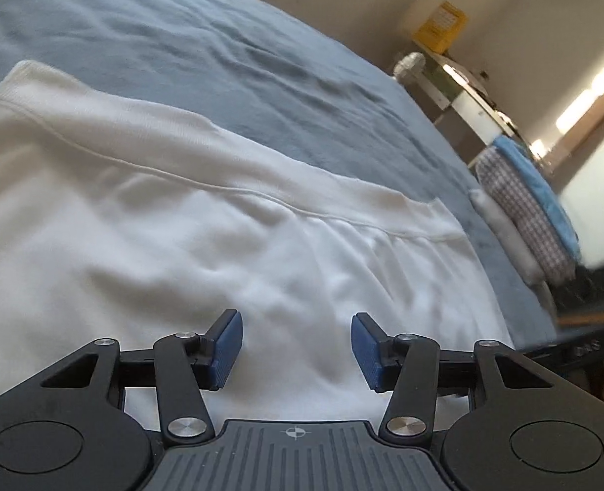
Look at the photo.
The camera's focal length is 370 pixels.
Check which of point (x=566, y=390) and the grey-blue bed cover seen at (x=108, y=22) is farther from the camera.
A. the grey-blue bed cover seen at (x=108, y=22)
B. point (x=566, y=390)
A
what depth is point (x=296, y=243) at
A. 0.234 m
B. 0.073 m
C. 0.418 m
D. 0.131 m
A
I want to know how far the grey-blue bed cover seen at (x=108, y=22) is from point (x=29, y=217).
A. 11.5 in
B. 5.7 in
A
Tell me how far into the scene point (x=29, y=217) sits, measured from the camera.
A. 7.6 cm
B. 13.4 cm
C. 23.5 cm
B
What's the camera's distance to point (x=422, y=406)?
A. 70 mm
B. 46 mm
A
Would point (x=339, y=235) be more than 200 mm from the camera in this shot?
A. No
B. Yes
B
